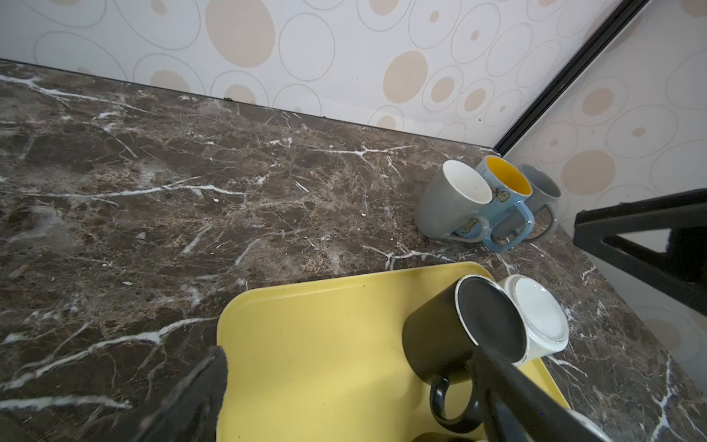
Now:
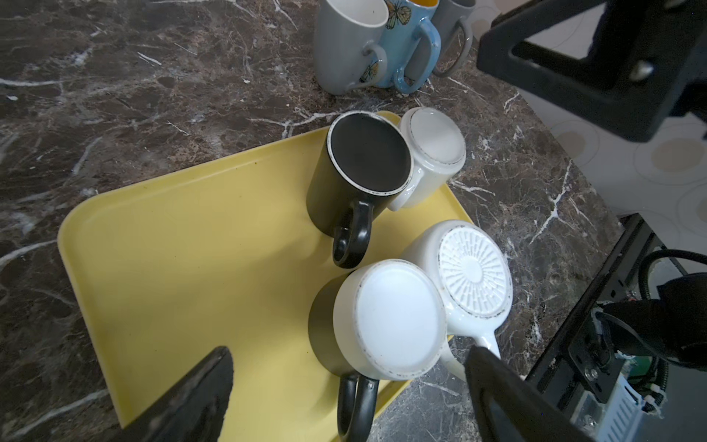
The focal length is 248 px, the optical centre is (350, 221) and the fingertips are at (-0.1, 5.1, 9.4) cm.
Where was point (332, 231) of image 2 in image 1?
[428, 377]
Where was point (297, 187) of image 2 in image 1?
[394, 318]
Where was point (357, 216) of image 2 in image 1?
[473, 380]
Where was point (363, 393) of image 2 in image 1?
out of view
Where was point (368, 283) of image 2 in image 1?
out of view
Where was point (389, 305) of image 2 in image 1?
out of view
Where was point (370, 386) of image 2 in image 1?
out of view
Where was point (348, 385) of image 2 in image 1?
out of view
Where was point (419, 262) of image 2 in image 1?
out of view
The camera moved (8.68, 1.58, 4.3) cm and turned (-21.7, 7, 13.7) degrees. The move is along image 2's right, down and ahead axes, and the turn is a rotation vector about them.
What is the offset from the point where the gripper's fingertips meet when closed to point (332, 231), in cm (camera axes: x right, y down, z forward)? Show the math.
In image 1: (428, 377)
Lens distortion: small
Corrected for the turn = (428, 377) rotated by (21.7, -7, -13.7) degrees = (407, 250)
Parallax in x = 407 - 332 = 75 px
Pixels from centre = 407 - 350 = 57 px
Depth = (focal length * move right - pixels from centre * move ahead) / parallax = (248 * 8.68 - 57 * 4.3) / 75 = (2152.64 - 245.1) / 75 = 1907.54 / 75 = 25.4 cm
Right of the camera = (x - centre x) * depth / focal length = (332 - 350) * 25.4 / 248 = -1.8 cm
Down from the camera = (y - centre y) * depth / focal length = (231 - 221) * 25.4 / 248 = 1.0 cm
Offset = (right, down, depth) - fingertips = (-1.8, 1.0, 25.4) - (-0.1, 5.1, 9.4) = (-1.7, -4.1, 16.0) cm
Between the fingers? no
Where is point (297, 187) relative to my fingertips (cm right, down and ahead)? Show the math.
In image 1: (394, 318)
Lens distortion: small
Corrected for the turn = (394, 318) rotated by (21.7, -7, -13.7) degrees = (371, 211)
Parallax in x = 371 - 297 = 74 px
Pixels from centre = 371 - 350 = 21 px
Depth = (focal length * move right - pixels from centre * move ahead) / parallax = (248 * 8.68 - 21 * 4.3) / 74 = (2152.64 - 90.3) / 74 = 2062.34 / 74 = 27.9 cm
Right of the camera ≈ -6.0 cm
Down from the camera ≈ -3.6 cm
Offset = (right, down, depth) - fingertips = (-6.0, -3.6, 27.9) - (-0.1, 5.1, 9.4) = (-5.9, -8.7, 18.5) cm
Between the fingers? no
